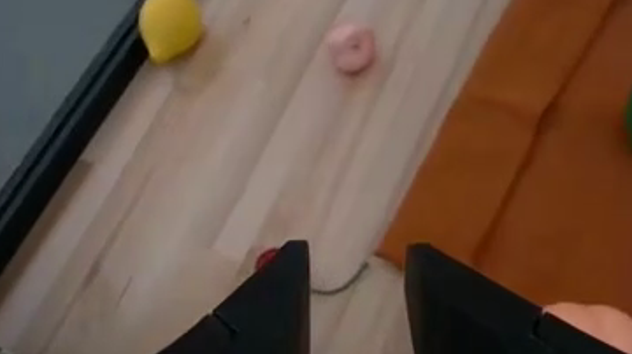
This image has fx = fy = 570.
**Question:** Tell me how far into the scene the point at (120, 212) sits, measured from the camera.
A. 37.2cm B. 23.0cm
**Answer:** A

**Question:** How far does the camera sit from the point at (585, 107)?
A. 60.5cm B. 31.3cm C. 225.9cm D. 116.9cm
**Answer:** B

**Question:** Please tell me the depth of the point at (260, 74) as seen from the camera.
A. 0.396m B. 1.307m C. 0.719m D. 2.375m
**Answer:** A

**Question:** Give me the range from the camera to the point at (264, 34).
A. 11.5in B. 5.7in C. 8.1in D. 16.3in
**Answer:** D

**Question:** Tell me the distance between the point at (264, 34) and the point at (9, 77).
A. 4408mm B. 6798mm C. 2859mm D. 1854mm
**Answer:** D

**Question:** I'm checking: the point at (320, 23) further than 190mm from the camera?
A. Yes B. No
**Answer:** A

